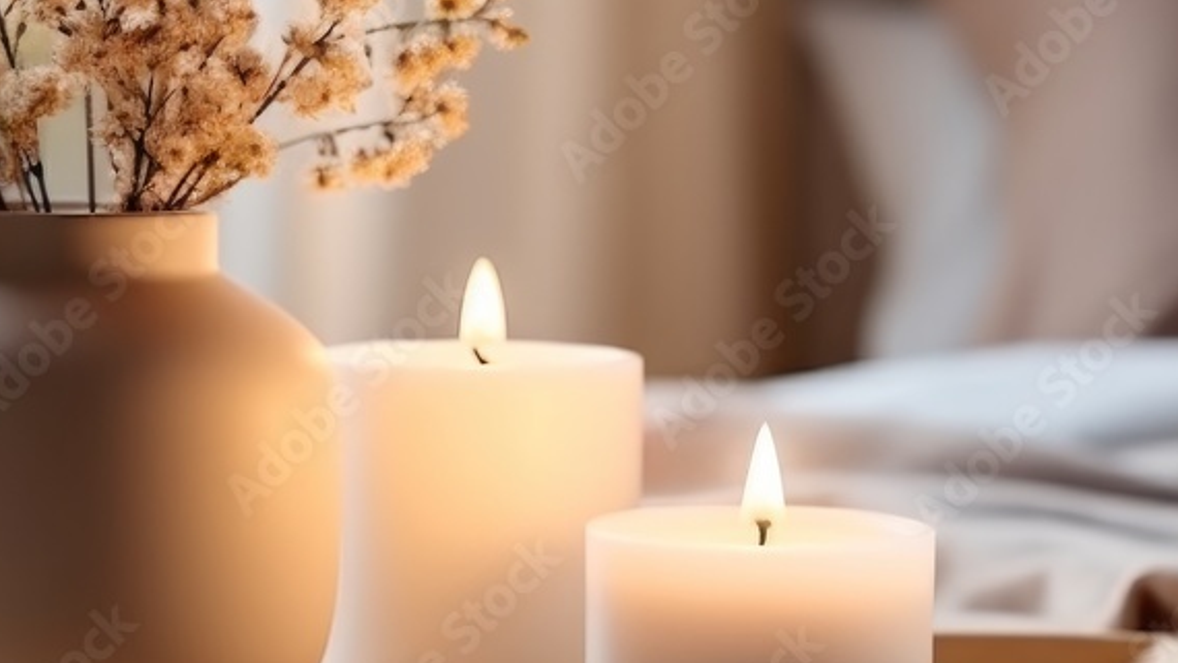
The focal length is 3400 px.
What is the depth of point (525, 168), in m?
3.24
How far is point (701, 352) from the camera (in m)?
3.31
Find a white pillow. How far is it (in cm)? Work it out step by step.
Position in the image: (916, 166)
Edge pixels: (879, 1), (953, 348)
Apparent size = √((953 − 879)² + (348 − 1)²) = 355 px
Physical size ≈ 32.0 cm
Depth = focal length × physical size ÷ apparent size = 3400 × 32.0 ÷ 355 = 306.5 cm
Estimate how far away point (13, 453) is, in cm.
143.3
